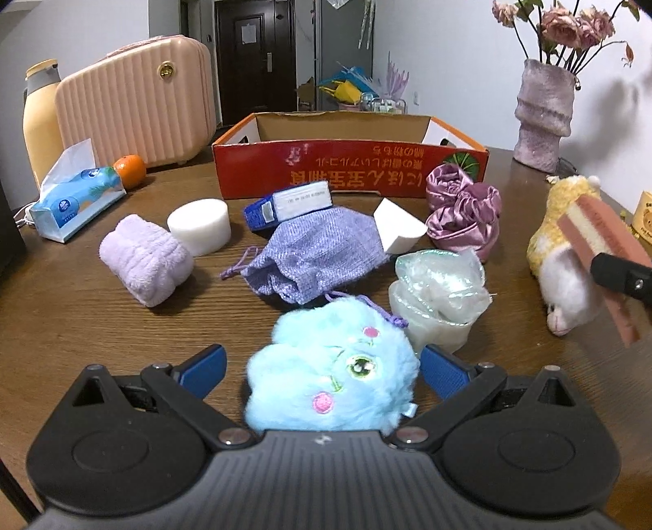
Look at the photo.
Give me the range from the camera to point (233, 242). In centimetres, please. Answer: 27.6 centimetres
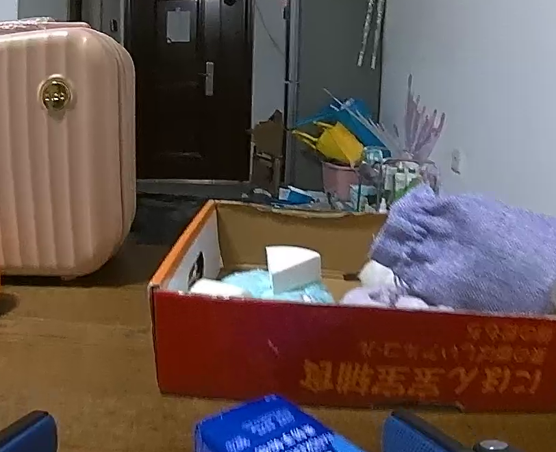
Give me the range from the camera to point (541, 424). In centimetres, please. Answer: 27.7 centimetres
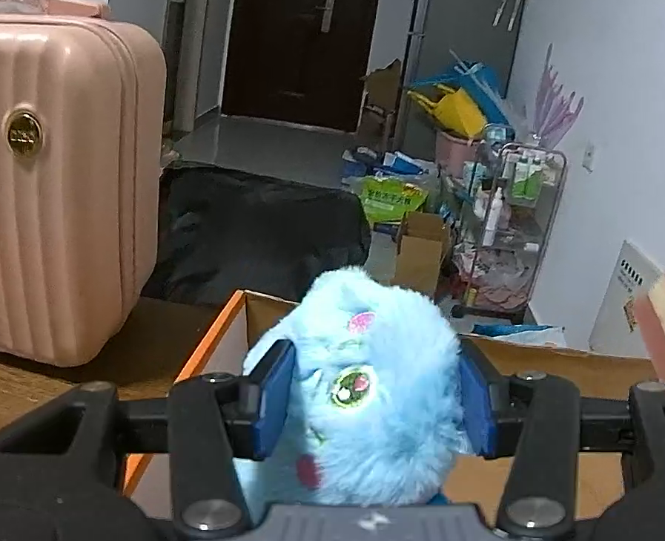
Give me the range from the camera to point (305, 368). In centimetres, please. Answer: 14.2 centimetres
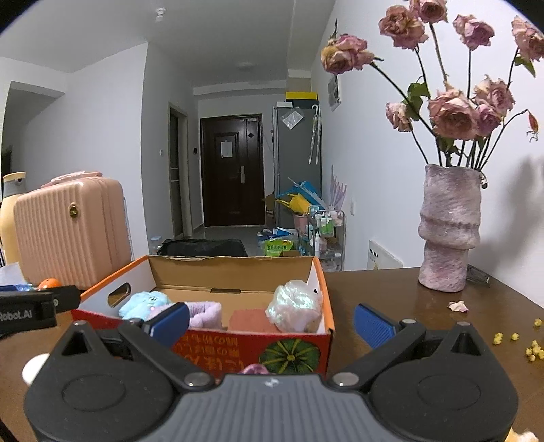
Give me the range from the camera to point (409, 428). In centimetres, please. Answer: 3.5 centimetres
